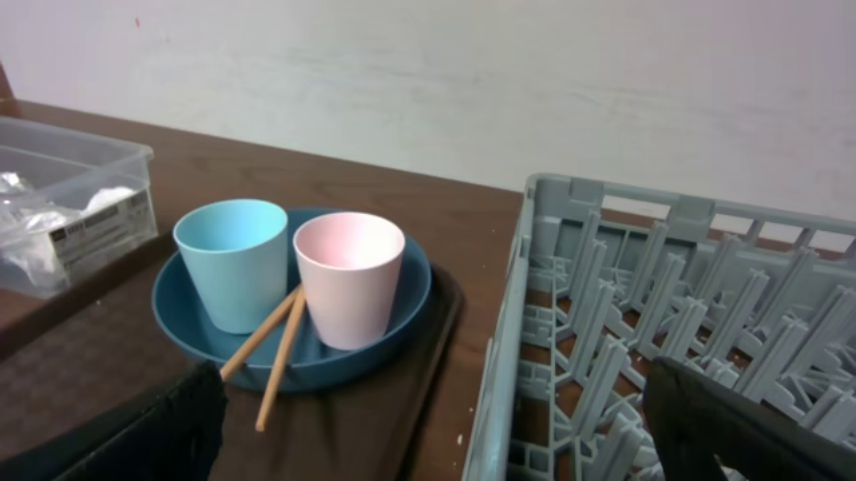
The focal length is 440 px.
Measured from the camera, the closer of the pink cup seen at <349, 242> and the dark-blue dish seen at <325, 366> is the dark-blue dish.
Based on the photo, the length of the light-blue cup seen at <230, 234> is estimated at 9.8 cm.
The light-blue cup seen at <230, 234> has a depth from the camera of 33.2 cm.
